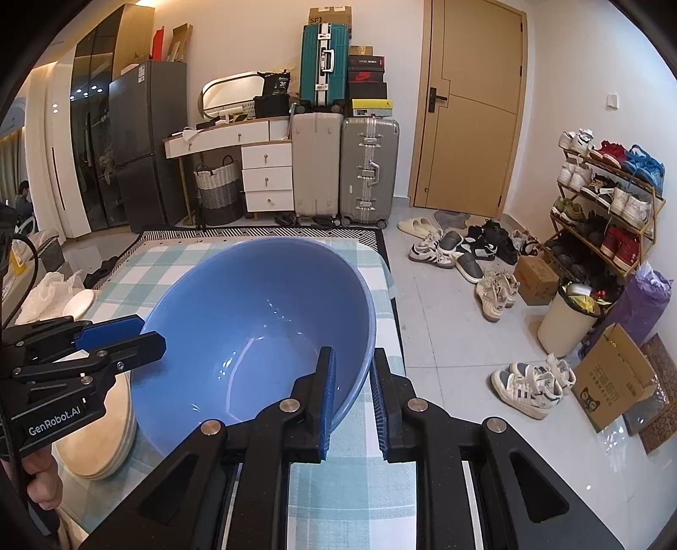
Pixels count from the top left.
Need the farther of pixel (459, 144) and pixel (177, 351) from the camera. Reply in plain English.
Pixel (459, 144) is farther.

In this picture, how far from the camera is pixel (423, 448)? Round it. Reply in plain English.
Approximately 6 cm.

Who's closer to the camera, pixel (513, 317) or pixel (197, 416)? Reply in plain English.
Pixel (197, 416) is in front.

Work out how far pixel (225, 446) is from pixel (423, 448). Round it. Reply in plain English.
The distance is about 6 cm.

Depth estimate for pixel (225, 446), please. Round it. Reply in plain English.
The depth is 6 cm.

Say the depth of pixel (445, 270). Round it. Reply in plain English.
Roughly 154 cm from the viewpoint.

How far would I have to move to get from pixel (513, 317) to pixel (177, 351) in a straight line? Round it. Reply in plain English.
Roughly 147 cm.

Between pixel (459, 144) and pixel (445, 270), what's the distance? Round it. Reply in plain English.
146 cm

